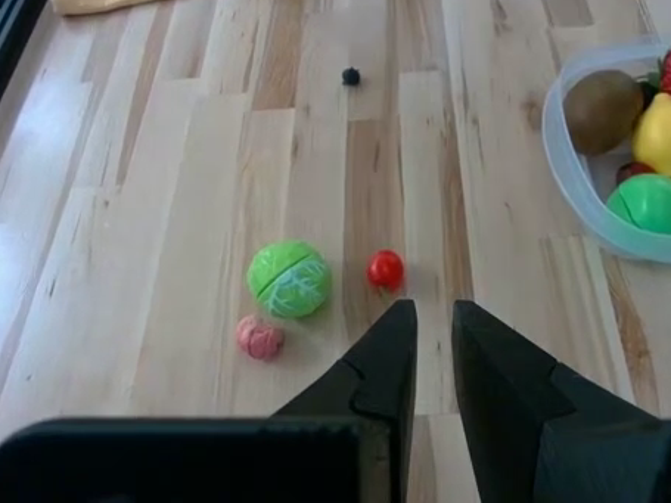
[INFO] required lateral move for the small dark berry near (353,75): Left
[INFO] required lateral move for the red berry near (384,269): Left
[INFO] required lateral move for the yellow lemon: Right
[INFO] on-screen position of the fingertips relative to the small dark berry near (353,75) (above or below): Below
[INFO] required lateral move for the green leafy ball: Left
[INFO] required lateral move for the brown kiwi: Right
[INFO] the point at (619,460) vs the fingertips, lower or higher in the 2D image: Lower
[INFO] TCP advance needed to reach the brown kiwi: 22.9 cm
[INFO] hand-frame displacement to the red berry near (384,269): 2.0 cm left, 6.3 cm down, 18.0 cm forward
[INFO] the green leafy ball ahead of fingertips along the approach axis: 15.8 cm
